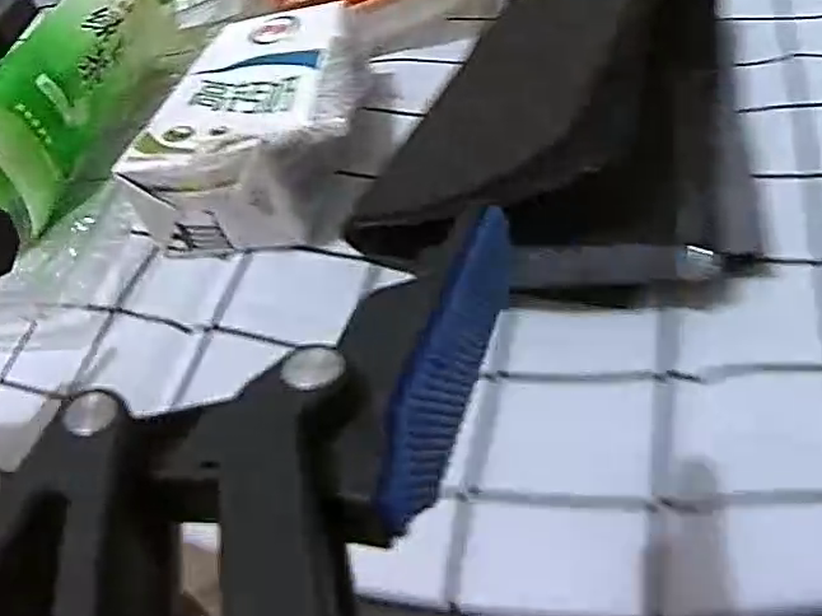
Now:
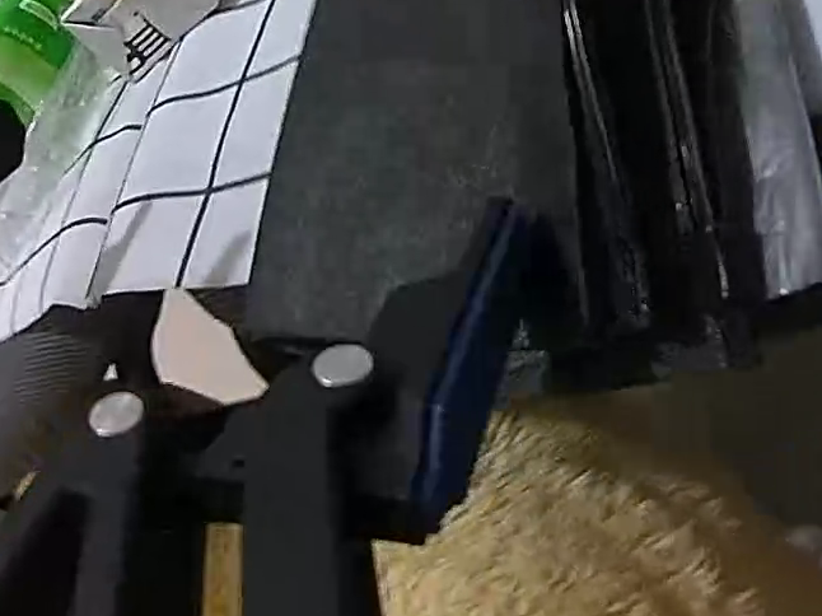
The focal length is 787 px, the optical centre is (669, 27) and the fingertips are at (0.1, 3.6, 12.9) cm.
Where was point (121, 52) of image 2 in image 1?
[168, 228]
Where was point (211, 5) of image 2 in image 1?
[295, 240]
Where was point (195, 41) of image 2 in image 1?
[266, 266]
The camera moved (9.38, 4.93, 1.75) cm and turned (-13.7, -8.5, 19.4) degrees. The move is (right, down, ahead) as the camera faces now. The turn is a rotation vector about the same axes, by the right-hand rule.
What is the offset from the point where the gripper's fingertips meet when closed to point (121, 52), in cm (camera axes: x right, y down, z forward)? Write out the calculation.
Same point in image 1: (168, 228)
Lens distortion: too large to triangulate
Estimated depth ≈ 24.5 cm
Right of the camera ≈ -20.8 cm
Down from the camera ≈ 0.9 cm
From the fingertips = (right, down, depth) - fingertips = (-20.8, 0.9, 24.5) - (0.1, 3.6, 12.9) = (-20.9, -2.7, 11.6) cm
Between the fingers? no
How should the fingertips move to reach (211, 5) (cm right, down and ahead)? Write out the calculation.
Same point in image 1: (295, 240)
Lens distortion: too large to triangulate
Estimated depth ≈ 24.1 cm
Right of the camera ≈ -16.0 cm
Down from the camera ≈ -0.8 cm
From the fingertips = (right, down, depth) - fingertips = (-16.0, -0.8, 24.1) - (0.1, 3.6, 12.9) = (-16.1, -4.4, 11.2) cm
Between the fingers? no
